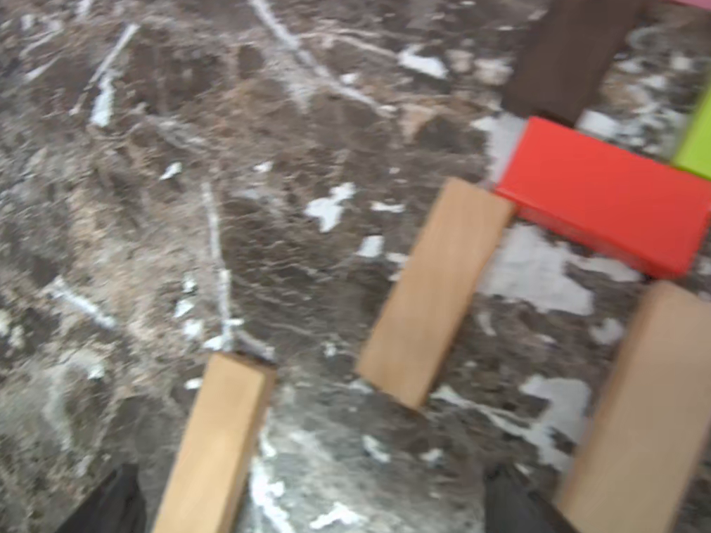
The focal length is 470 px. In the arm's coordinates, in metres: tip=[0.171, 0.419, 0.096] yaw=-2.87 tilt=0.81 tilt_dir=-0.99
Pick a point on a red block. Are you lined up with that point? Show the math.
Red block: pixel (626, 205)
Going straight down, the gripper lands at: (382, 441)
Gap right in the image ~ 0.084 m
Gap up in the image ~ 0.072 m
Image right, in the arm's axes = (cos(yaw), sin(yaw)) = (cos(-2.87), sin(-2.87)) = (-0.963, -0.268)
Image up, in the arm's axes = (-sin(yaw), cos(yaw)) = (0.268, -0.963)
Move = gap right * image right + gap up * image up = 0.084 * (-0.963, -0.268) + 0.072 * (0.268, -0.963) = (-0.062, -0.092) m
New position = tip + move = (0.171, 0.419) + (-0.062, -0.092) = (0.109, 0.327) m
Distance to move = sqrt((-0.062)**2 + (-0.092)**2) = 0.111 m
Lined up (within 0.02 m)? 0.111 >= 0.02, so no
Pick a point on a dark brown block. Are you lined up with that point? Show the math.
Dark brown block: pixel (575, 41)
Going straight down, the gripper lands at: (382, 441)
Gap right in the image ~ 0.077 m
Gap up in the image ~ 0.130 m
Image right, in the arm's axes = (cos(yaw), sin(yaw)) = (cos(-2.87), sin(-2.87)) = (-0.963, -0.268)
Image up, in the arm's axes = (-sin(yaw), cos(yaw)) = (0.268, -0.963)
Move = gap right * image right + gap up * image up = 0.077 * (-0.963, -0.268) + 0.130 * (0.268, -0.963) = (-0.039, -0.146) m
New position = tip + move = (0.171, 0.419) + (-0.039, -0.146) = (0.132, 0.273) m
Distance to move = sqrt((-0.039)**2 + (-0.146)**2) = 0.151 m
Lined up (within 0.02 m)? 0.151 >= 0.02, so no
